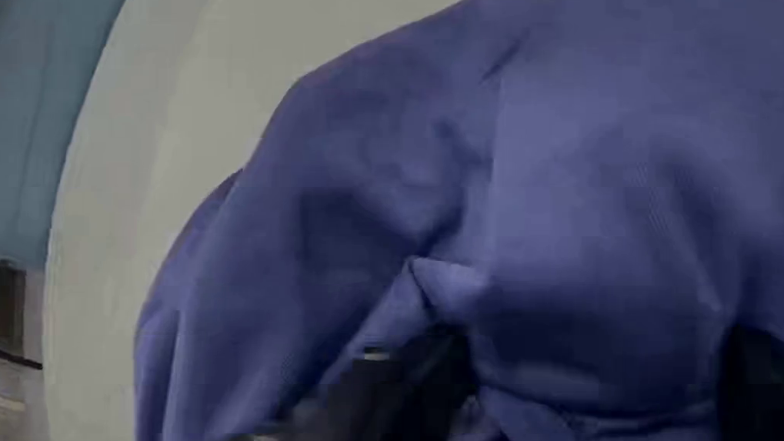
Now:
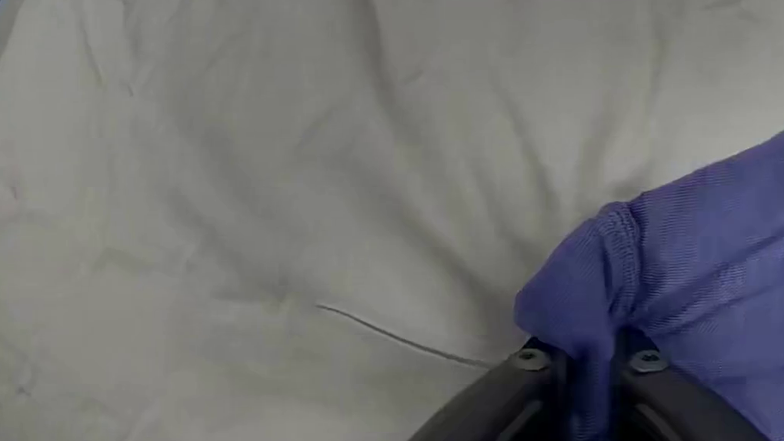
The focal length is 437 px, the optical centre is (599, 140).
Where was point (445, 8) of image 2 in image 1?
out of view
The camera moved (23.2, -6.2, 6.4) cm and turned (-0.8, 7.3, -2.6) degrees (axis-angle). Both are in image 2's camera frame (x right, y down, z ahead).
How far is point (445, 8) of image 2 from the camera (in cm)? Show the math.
Same point in image 1: out of view, so can't triangulate
Depth by eye ≈ 12.8 cm
